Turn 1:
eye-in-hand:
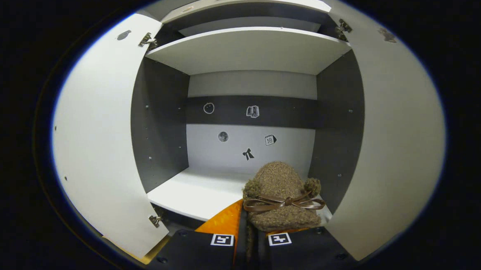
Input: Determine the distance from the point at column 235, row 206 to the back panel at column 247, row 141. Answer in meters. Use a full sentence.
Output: The vector from the point at column 235, row 206 to the back panel at column 247, row 141 has a length of 0.355 meters.
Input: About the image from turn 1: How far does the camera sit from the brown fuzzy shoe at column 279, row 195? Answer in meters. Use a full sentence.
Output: The photo places the brown fuzzy shoe at column 279, row 195 at a depth of 0.108 meters.
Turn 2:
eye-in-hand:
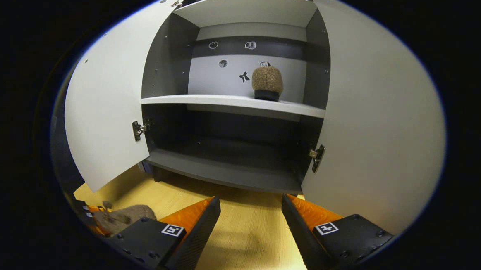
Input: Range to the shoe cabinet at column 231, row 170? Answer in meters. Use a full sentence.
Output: The shoe cabinet at column 231, row 170 appears at a camera distance of 0.325 meters.
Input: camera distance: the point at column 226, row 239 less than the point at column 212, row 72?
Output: Yes
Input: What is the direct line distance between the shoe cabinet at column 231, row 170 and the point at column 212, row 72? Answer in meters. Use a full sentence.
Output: The real-world distance between the shoe cabinet at column 231, row 170 and the point at column 212, row 72 is approximately 0.448 meters.
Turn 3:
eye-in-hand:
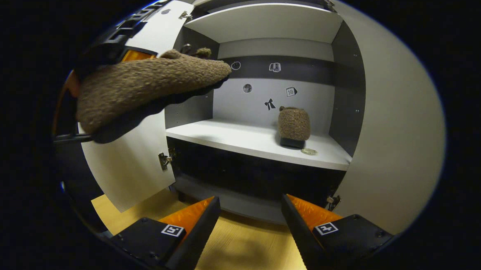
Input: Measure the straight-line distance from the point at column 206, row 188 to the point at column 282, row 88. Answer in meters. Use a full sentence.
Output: distance from the point at column 206, row 188 to the point at column 282, row 88 is roughly 0.472 meters
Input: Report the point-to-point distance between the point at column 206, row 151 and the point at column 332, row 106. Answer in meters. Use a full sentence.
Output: The distance separating the point at column 206, row 151 and the point at column 332, row 106 is roughly 0.550 meters.
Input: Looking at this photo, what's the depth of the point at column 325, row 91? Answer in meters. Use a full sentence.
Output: From the viewpoint of this photo, the point at column 325, row 91 is 0.382 meters away.
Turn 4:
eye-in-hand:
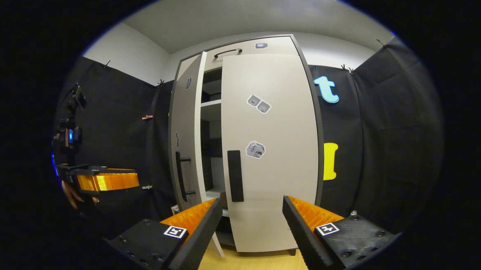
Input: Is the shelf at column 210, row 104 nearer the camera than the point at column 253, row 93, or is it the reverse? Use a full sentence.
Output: Looking at the shelf at column 210, row 104 and the point at column 253, row 93, the camera sits closer to the point at column 253, row 93.
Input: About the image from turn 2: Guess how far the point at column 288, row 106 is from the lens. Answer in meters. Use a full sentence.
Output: As far as I can tell, the point at column 288, row 106 is 0.219 meters from the camera.
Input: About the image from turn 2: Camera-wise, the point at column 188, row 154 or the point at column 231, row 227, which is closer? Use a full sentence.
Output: Comparing the point at column 188, row 154 with the point at column 231, row 227, the nearer to the camera is the point at column 231, row 227.
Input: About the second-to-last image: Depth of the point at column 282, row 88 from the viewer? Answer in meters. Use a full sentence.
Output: The scene depth at the point at column 282, row 88 is 0.447 meters.
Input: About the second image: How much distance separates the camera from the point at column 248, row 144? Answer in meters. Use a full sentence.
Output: The point at column 248, row 144 appears at a camera distance of 0.495 meters.
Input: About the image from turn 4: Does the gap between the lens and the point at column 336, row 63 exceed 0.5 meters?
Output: Yes
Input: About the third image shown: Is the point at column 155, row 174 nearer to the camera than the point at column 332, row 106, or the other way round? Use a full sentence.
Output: When the point at column 332, row 106 and the point at column 155, row 174 are compared by distance to the camera, the closer is the point at column 155, row 174.
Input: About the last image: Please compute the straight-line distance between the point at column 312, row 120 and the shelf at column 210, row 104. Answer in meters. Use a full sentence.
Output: The estimated distance from the shelf at column 210, row 104 to the point at column 312, row 120 is 0.376 meters.
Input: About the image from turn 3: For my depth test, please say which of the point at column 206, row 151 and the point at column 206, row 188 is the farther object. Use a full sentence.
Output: Seen from the camera, of the point at column 206, row 151 and the point at column 206, row 188 the further one is the point at column 206, row 151.
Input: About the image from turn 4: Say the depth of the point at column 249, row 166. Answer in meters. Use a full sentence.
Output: In camera coordinates, the point at column 249, row 166 has a depth of 0.318 meters.
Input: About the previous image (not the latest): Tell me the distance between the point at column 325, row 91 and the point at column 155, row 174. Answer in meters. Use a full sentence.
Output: Measured in 3D, the distance from the point at column 325, row 91 to the point at column 155, row 174 is 0.648 meters.
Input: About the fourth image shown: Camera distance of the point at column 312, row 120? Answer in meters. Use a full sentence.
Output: In camera coordinates, the point at column 312, row 120 has a depth of 0.300 meters.
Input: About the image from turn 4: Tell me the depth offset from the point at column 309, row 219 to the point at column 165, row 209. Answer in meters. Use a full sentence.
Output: Behind the point at column 309, row 219, at a greater camera distance, sits the point at column 165, row 209, by 0.836 meters.
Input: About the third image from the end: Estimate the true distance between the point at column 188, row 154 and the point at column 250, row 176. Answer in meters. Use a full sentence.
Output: A straight line from the point at column 188, row 154 to the point at column 250, row 176 would be 0.210 meters long.
